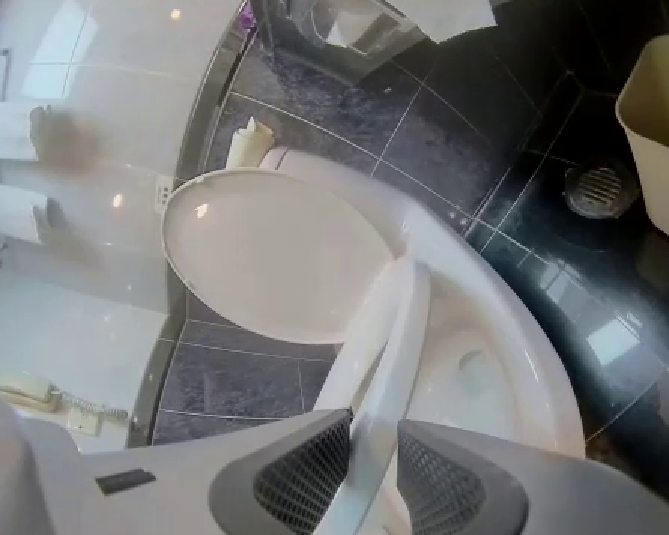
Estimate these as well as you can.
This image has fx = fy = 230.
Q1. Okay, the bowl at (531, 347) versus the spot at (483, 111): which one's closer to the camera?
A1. The bowl at (531, 347)

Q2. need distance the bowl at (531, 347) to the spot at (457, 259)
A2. ~159 millimetres

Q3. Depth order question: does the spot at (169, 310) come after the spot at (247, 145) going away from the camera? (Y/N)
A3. Y

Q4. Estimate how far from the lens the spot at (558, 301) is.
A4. ~388 millimetres

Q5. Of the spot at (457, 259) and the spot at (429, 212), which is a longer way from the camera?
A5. The spot at (429, 212)

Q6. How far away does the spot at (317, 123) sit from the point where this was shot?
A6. ~518 millimetres

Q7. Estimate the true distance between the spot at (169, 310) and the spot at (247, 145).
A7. ~605 millimetres

